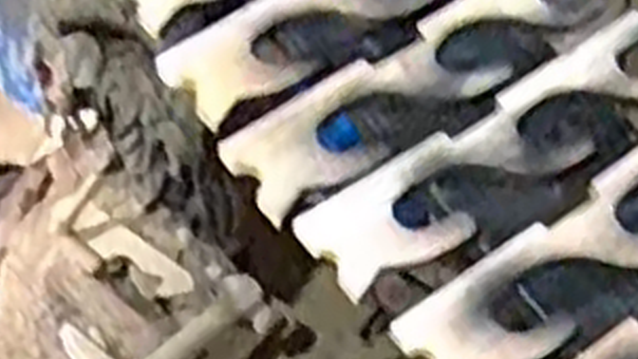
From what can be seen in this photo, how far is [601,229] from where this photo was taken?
75.5 cm

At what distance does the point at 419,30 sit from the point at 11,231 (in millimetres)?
857

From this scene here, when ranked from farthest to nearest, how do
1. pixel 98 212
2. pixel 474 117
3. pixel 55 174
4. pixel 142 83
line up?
pixel 55 174
pixel 98 212
pixel 142 83
pixel 474 117

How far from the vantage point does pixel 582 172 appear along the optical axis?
0.791m

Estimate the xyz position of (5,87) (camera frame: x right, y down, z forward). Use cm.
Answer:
(-44.2, -12.8, 172.9)

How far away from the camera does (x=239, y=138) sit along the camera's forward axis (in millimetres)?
787

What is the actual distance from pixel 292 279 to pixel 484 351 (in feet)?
2.484

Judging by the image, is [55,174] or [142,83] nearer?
[142,83]

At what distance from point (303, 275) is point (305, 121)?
673 millimetres

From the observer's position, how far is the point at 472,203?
0.788 metres

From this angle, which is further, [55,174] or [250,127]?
[55,174]

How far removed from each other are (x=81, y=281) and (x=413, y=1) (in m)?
0.739

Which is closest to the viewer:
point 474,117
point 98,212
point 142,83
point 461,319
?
point 461,319

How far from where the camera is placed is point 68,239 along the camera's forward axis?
147.8 centimetres

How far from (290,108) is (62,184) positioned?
87.4 cm

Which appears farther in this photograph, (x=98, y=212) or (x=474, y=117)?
(x=98, y=212)

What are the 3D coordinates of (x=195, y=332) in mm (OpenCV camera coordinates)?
(-142, 177, 1373)

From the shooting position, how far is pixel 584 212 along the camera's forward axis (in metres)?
0.760

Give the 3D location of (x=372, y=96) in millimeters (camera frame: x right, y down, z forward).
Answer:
(37, -57, 821)

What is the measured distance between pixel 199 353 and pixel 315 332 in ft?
0.528

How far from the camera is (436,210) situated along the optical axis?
77.7cm

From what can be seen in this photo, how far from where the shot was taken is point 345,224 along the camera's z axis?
75.8cm

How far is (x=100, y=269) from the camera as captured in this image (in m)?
1.442
